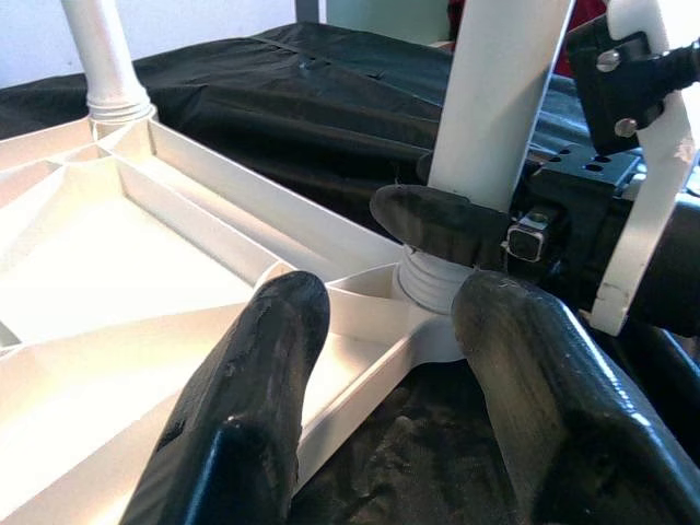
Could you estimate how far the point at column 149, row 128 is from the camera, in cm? about 34.5cm
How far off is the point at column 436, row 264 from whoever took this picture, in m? about 0.184m
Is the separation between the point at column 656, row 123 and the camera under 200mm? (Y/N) Y
